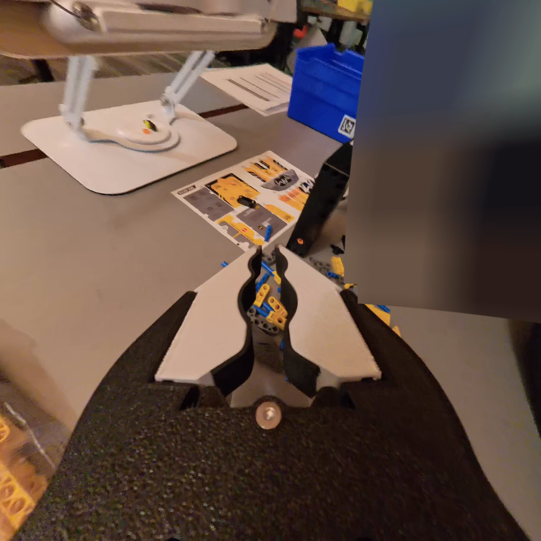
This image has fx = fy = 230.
Estimate the camera's range to the blue bin near column 325, row 90.
(1) 58.8 inches (2) 16.2 inches (3) 30.9 inches (4) 8.5 inches
=> 2
Estimate the camera's range to the surface at column 344, row 48.
(1) 80.2 inches (2) 149.3 inches (3) 43.1 inches
=> 2
Estimate the camera's range to the surface at column 113, row 91.
(1) 14.6 inches (2) 7.1 inches (3) 30.1 inches (4) 62.1 inches
=> 1
